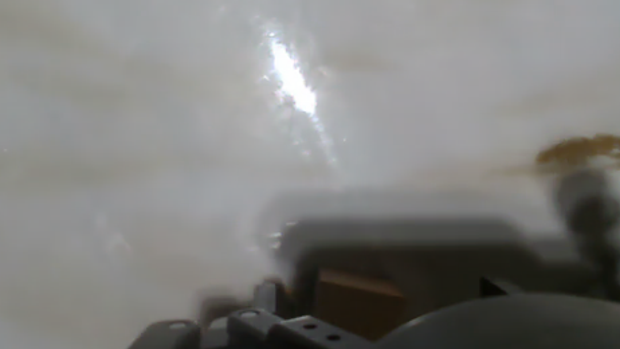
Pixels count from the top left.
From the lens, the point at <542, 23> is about 250 millimetres away.
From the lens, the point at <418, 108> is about 249 millimetres away.
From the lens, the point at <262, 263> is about 246 millimetres away.
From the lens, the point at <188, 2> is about 244 millimetres away.
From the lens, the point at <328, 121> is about 247 millimetres away.
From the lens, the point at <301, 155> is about 247 millimetres away.
